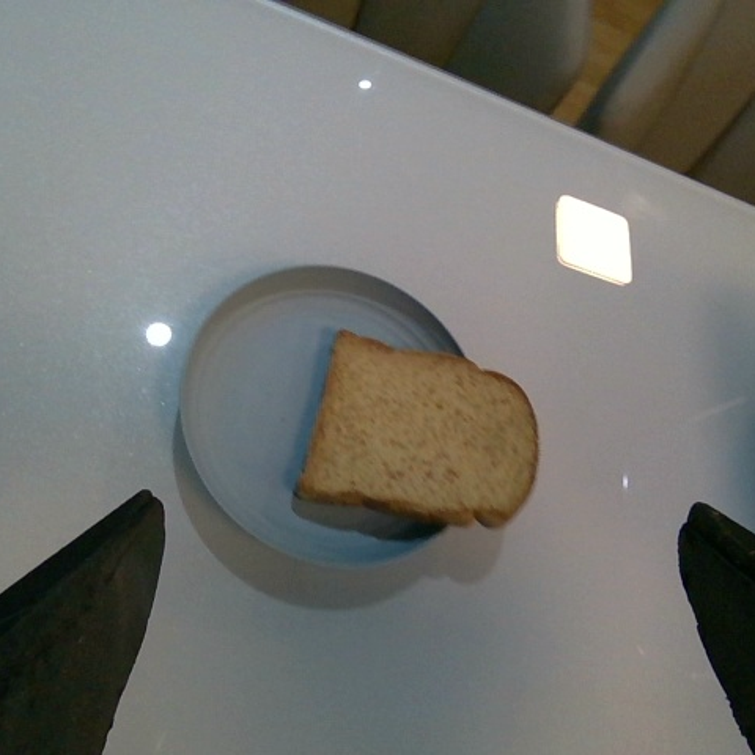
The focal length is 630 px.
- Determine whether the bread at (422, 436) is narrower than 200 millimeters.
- yes
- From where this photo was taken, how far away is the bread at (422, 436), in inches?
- ~15.3 inches
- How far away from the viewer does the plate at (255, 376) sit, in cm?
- ~39.9 centimeters
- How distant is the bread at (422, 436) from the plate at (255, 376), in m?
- ~0.112 meters
